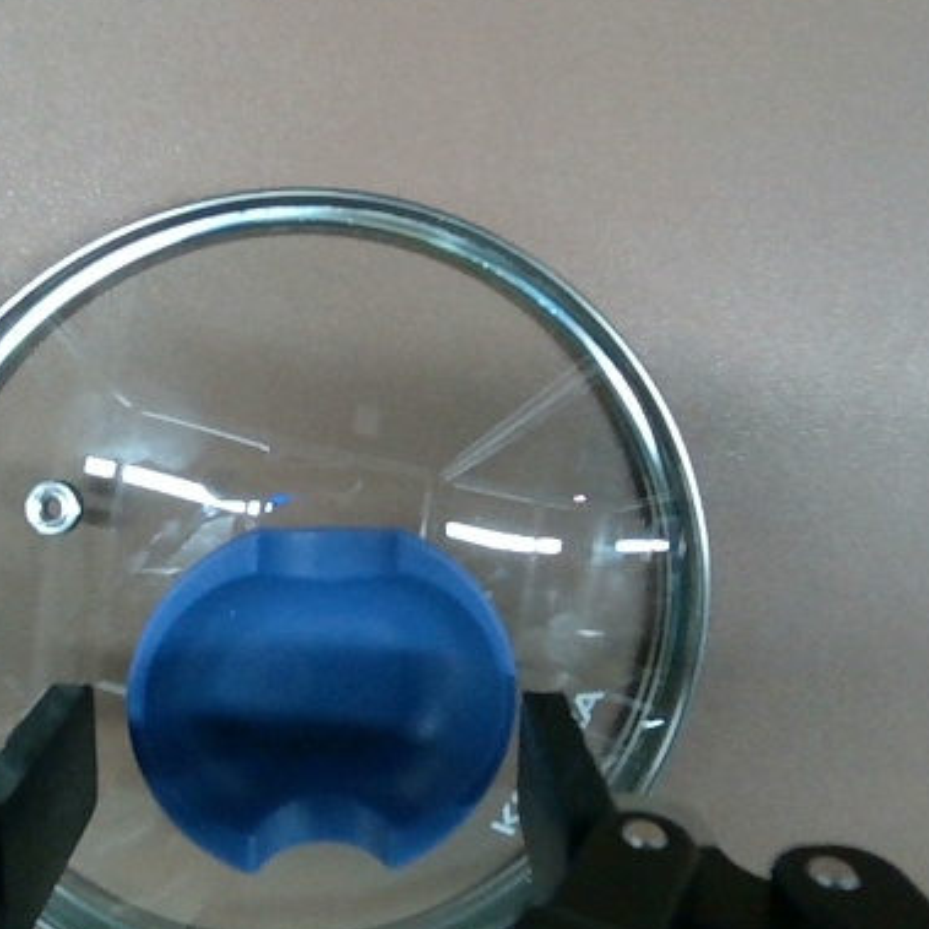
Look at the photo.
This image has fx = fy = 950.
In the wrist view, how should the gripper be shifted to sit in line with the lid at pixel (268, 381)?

0.010 m to the left, 0.064 m up.

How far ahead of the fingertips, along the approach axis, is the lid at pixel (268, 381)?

0.040 m.

